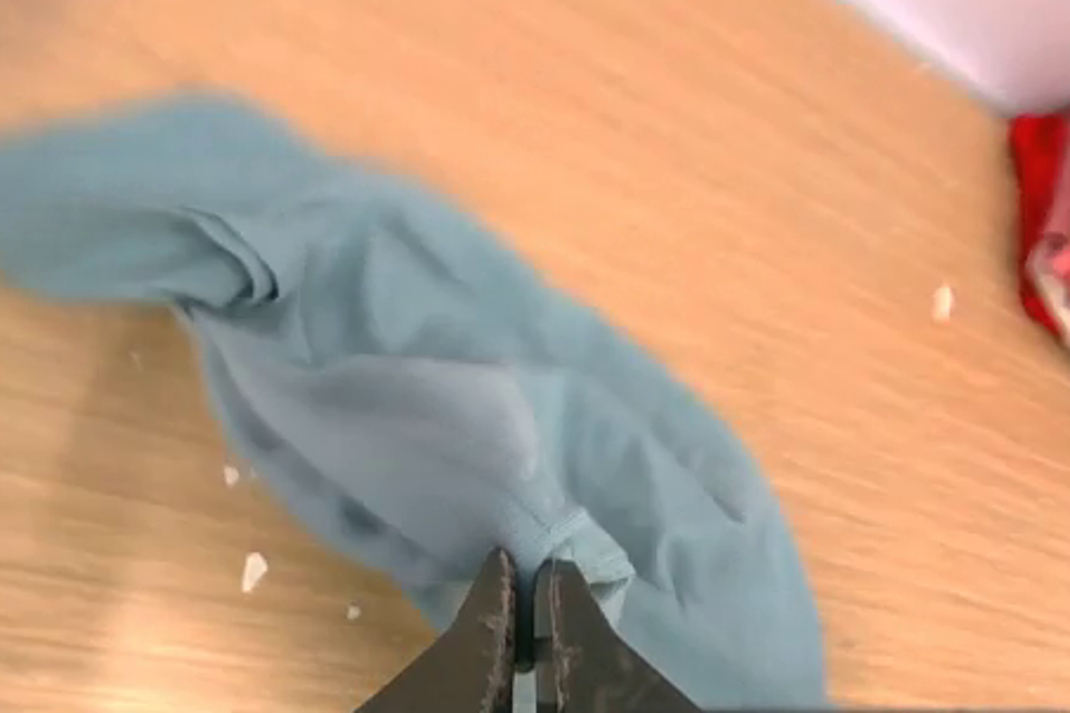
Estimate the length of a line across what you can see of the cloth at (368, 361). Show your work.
Actual span ≈ 44.0 cm
Edges: (39, 130), (823, 681)
Span in pixels = √((823 - 39)² + (681 - 130)²) = 958 px
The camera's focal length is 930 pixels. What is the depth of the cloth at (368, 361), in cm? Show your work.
Distance from the camera = focal length × actual span / span in pixels = 930 × 44.0 / 958 = 42.7 cm
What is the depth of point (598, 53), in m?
0.53
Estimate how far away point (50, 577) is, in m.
0.34
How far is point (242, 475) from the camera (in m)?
0.39
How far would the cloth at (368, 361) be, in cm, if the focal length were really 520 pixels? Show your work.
Distance from the camera = focal length × actual span / span in pixels = 520 × 44.0 / 958 = 23.9 cm
